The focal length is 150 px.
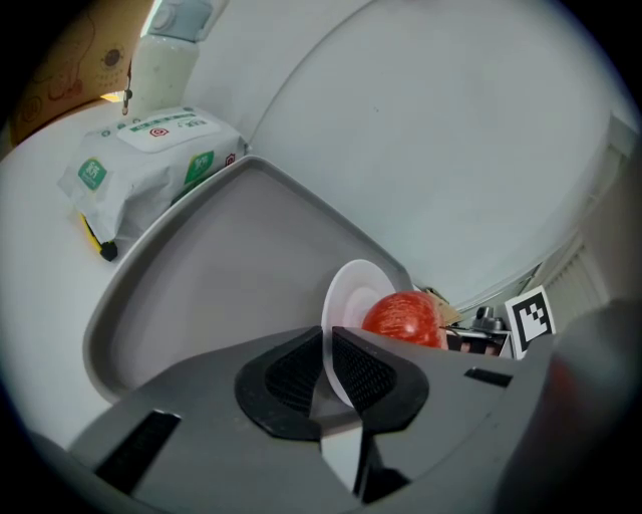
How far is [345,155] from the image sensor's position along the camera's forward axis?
29.6 centimetres

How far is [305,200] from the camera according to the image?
220 mm

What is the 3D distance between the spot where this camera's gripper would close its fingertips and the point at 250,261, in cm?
8.6

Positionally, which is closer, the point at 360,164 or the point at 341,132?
the point at 341,132

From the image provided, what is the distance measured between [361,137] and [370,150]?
36mm

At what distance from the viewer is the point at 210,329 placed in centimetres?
7.9

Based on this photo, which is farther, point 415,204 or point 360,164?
point 415,204

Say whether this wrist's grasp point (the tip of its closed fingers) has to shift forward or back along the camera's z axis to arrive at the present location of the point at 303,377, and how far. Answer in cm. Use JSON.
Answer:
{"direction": "back", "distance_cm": 3.2}

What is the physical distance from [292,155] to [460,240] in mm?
686

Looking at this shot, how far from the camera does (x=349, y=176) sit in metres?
0.33

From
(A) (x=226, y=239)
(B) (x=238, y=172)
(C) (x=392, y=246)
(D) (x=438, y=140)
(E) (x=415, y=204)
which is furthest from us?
(C) (x=392, y=246)

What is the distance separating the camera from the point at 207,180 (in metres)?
0.11

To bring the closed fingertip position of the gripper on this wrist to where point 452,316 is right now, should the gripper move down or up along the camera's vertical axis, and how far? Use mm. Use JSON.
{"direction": "down", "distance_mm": 676}

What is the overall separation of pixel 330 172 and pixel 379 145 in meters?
0.13

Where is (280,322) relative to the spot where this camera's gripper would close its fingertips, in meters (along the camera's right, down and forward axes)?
(-0.042, 0.001, 0.005)

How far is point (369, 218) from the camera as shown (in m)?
0.43

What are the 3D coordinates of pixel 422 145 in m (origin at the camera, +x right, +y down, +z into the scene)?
(0.228, -0.251, 0.261)

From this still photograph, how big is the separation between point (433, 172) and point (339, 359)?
0.45 metres

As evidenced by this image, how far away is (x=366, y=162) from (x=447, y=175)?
0.23 meters

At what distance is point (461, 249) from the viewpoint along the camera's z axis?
0.54 metres

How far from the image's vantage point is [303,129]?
25.3 cm

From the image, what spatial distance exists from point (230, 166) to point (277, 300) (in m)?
0.15

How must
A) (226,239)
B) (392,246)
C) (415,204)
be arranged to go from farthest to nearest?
(392,246) → (415,204) → (226,239)

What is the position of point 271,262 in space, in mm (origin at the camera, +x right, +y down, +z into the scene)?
(-48, 7, 136)

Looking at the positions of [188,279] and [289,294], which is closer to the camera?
[188,279]

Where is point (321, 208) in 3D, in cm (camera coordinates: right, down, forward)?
(-0.2, -7.4, 23.3)

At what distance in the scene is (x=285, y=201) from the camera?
191 millimetres
